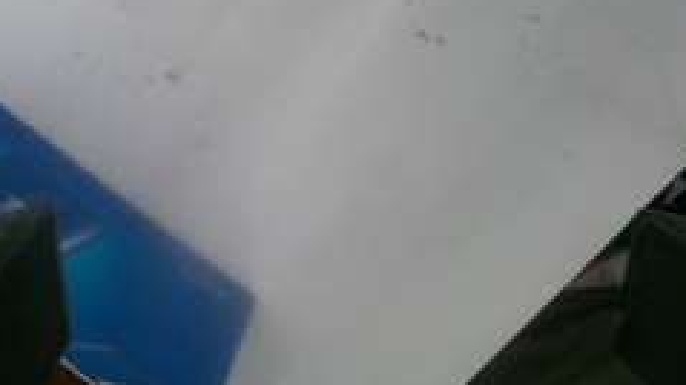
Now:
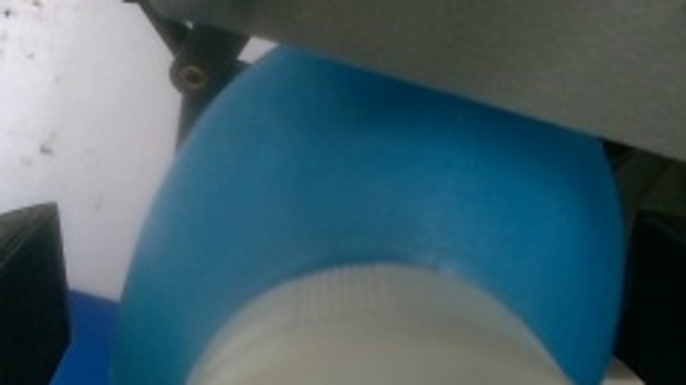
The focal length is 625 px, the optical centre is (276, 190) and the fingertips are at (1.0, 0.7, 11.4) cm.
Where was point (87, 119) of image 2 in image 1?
[223, 65]
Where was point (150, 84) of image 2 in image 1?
[293, 57]
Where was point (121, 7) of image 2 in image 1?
out of view
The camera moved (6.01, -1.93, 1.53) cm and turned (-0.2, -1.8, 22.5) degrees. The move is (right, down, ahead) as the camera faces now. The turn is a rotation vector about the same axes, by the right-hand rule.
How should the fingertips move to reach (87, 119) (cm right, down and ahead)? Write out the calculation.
In image 1: (223, 65)
Lens distortion: small
Without the rotation = (223, 65) rotated by (0.2, 1.8, -22.5) degrees = (198, 89)
Parallax in x = 198 - 87 = 111 px
Pixels from centre = 198 - 276 = -78 px
Depth = (focal length * move right - pixels from centre * move ahead) / parallax = (625 * 6.01 - (-78) * 1.53) / 111 = (3756.25 - (-119.34)) / 111 = 3875.59 / 111 = 34.9 cm
Right of the camera = (x - centre x) * depth / focal length = (87 - 276) * 34.9 / 625 = -10.6 cm
Down from the camera = (y - centre y) * depth / focal length = (119 - 190) * 34.9 / 625 = -4.0 cm
From the fingertips = (right, down, depth) - fingertips = (-10.6, -4.0, 34.9) - (1.0, 0.7, 11.4) = (-11.6, -4.7, 23.5) cm
Between the fingers? no
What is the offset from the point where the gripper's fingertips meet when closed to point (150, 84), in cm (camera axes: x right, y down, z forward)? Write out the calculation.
In image 1: (293, 57)
Lens distortion: small
Without the rotation = (293, 57) rotated by (0.2, 1.8, -22.5) degrees = (259, 55)
Parallax in x = 259 - 150 = 109 px
Pixels from centre = 259 - 276 = -17 px
Depth = (focal length * move right - pixels from centre * move ahead) / parallax = (625 * 6.01 - (-17) * 1.53) / 109 = (3756.25 - (-26.01)) / 109 = 3782.26 / 109 = 34.7 cm
Right of the camera = (x - centre x) * depth / focal length = (150 - 276) * 34.7 / 625 = -7.0 cm
Down from the camera = (y - centre y) * depth / focal length = (84 - 190) * 34.7 / 625 = -5.9 cm
From the fingertips = (right, down, depth) - fingertips = (-7.0, -5.9, 34.7) - (1.0, 0.7, 11.4) = (-8.0, -6.6, 23.3) cm
Between the fingers? no
